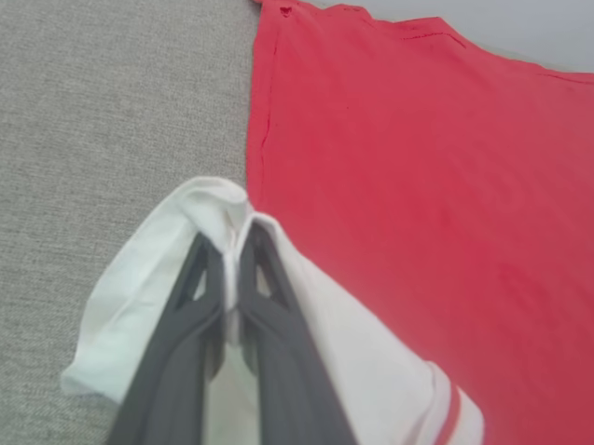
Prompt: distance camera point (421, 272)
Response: About 21.8 centimetres.

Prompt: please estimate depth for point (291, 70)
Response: About 28.3 centimetres.

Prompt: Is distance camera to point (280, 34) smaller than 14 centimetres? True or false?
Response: False.

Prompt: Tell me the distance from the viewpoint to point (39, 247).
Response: About 16.8 centimetres.

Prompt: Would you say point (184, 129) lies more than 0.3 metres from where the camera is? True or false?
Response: False.

